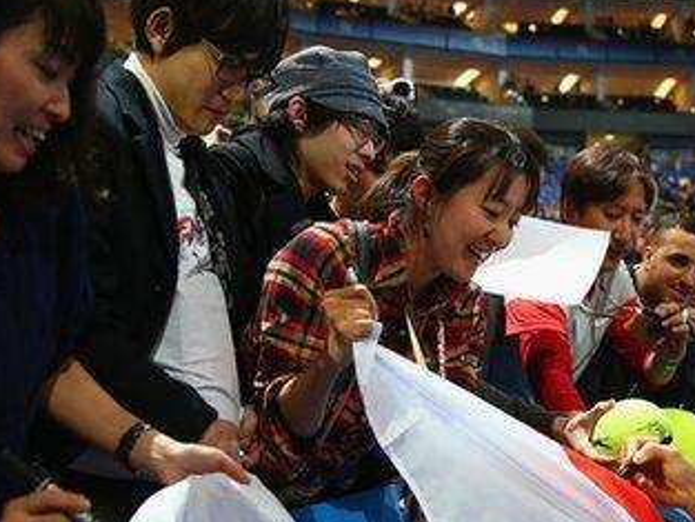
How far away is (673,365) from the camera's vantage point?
12.2 feet

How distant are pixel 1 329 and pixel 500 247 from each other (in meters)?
1.18

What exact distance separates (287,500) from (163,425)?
0.54m

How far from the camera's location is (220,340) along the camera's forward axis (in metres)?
2.31

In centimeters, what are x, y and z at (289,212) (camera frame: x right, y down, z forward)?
(-12, -10, 281)

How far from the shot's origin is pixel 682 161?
31.9 metres

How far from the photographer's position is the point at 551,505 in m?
2.30

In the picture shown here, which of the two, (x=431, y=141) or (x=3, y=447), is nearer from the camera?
(x=3, y=447)

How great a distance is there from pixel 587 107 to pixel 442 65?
14.0 ft

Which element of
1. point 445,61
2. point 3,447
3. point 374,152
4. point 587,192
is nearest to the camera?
point 3,447

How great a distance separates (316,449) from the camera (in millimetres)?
2440

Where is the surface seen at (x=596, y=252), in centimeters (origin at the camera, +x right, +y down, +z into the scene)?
(60, -2, 311)

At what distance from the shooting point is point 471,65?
116 ft

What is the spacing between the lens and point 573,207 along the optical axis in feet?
12.0

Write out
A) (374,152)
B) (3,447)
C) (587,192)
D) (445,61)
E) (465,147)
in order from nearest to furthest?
1. (3,447)
2. (465,147)
3. (374,152)
4. (587,192)
5. (445,61)

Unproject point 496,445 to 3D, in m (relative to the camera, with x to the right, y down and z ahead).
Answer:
(0.26, 0.33, 2.30)

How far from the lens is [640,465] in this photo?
92.4 inches

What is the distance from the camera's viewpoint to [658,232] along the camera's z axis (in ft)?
14.1

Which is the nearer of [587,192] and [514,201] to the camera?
[514,201]

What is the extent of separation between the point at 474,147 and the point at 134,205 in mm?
717

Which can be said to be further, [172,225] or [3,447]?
[172,225]

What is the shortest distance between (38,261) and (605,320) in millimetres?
2153

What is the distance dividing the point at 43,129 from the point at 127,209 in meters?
0.50
